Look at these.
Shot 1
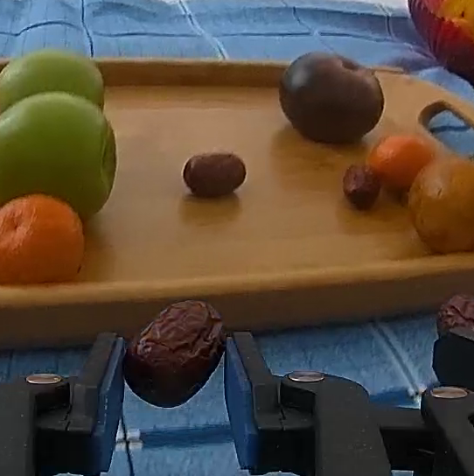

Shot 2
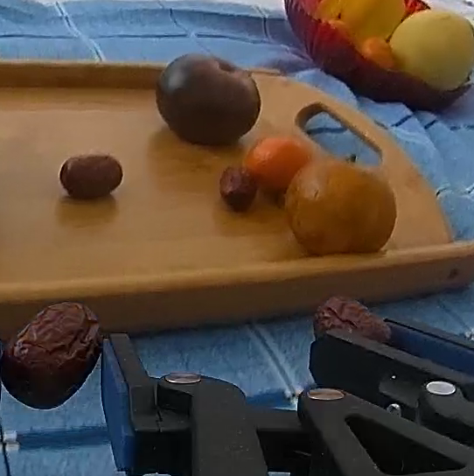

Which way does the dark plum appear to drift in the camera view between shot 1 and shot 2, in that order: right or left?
left
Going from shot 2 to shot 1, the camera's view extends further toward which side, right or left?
left
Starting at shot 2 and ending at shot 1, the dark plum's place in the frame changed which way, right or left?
right
